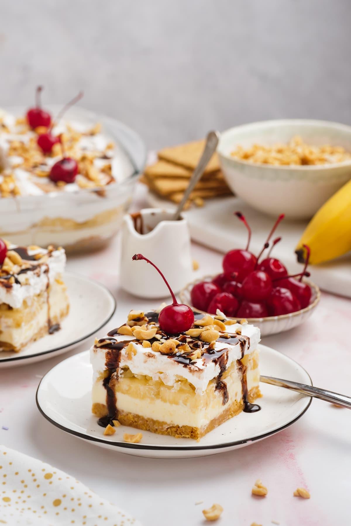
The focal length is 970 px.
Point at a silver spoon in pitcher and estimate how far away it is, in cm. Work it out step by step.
Position in the image: (199, 169)
Edges: (175, 220), (217, 132)
Span in pixels = √((217 − 175)² + (220 − 132)²) = 98 px
True span ≈ 8.4 cm
Distance from the camera = focal length × true span / span in pixels = 970 × 8.4 / 98 = 83.1 cm
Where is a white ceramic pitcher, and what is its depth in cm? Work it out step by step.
Position in the image: (156, 249)
Edges: (154, 297), (155, 208)
Span in pixels = √((155 − 154)² + (297 − 208)²) = 89 px
True span ≈ 7.2 cm
Distance from the camera = focal length × true span / span in pixels = 970 × 7.2 / 89 = 78.5 cm
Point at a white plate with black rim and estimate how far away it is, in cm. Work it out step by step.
Position in the image: (230, 435)
Edges: (38, 408), (306, 410)
Span in pixels = √((306 − 38)² + (410 − 408)²) = 268 px
True span ≈ 16.4 cm
Distance from the camera = focal length × true span / span in pixels = 970 × 16.4 / 268 = 59.4 cm
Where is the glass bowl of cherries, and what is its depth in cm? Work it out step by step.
Position in the image: (256, 289)
Edges: (185, 286), (319, 293)
Span in pixels = √((319 − 185)² + (293 − 286)²) = 134 px
True span ≈ 9.8 cm
Distance from the camera = focal length × true span / span in pixels = 970 × 9.8 / 134 = 70.9 cm
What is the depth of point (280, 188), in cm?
86.1
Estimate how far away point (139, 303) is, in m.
0.782
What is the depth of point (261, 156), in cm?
89.1
